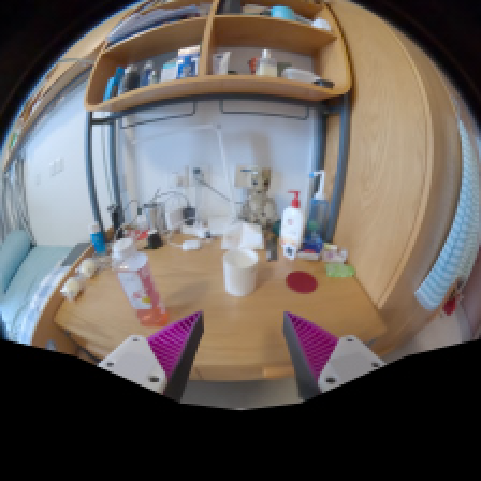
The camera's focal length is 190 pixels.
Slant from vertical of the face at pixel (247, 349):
90°
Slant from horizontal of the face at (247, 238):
69°
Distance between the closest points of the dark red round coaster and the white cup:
3.4 inches
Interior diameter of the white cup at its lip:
2.8 inches
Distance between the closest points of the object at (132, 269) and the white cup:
5.7 inches
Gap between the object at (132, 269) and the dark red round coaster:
11.5 inches
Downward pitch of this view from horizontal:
31°
